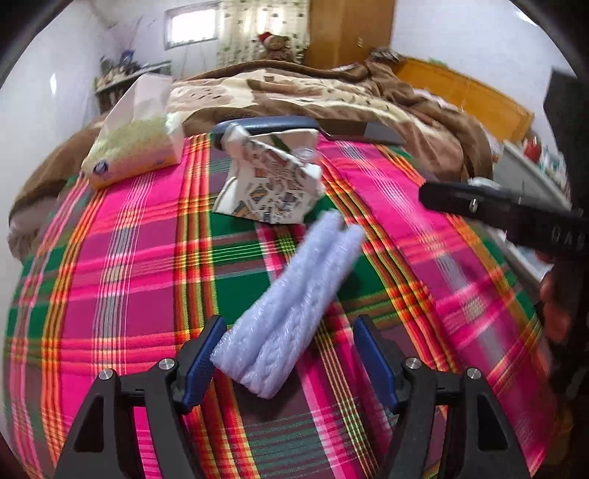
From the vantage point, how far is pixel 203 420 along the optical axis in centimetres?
9.2

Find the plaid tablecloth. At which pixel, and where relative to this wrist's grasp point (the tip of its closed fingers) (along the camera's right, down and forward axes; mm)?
(129,276), offset (-125, -21, 11)

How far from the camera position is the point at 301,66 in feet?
3.48

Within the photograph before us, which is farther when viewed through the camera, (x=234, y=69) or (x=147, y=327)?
(x=234, y=69)

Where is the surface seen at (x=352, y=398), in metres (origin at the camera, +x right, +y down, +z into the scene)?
(0.033, 0.077, 0.105)

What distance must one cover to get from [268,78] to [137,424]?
1439 mm

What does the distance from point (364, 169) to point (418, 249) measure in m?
0.13

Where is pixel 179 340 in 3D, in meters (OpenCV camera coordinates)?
(-0.068, 0.050, 0.119)

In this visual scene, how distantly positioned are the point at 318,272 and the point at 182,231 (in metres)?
0.12

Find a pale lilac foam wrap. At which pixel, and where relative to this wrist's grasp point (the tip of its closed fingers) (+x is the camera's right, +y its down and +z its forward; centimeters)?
(291, 291), offset (0.0, -1.9, -2.2)

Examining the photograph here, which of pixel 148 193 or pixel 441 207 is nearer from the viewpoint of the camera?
pixel 441 207

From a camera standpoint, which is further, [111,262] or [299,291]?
[111,262]

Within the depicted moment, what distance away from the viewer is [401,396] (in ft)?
0.20

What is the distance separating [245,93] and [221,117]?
0.43 metres

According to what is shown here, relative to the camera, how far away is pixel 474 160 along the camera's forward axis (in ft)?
1.86

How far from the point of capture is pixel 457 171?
603 mm

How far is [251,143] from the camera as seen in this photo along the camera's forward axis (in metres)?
0.15

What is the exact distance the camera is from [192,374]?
7.1 centimetres

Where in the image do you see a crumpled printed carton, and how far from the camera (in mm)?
(272, 184), 175 mm

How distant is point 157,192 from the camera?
0.676 feet
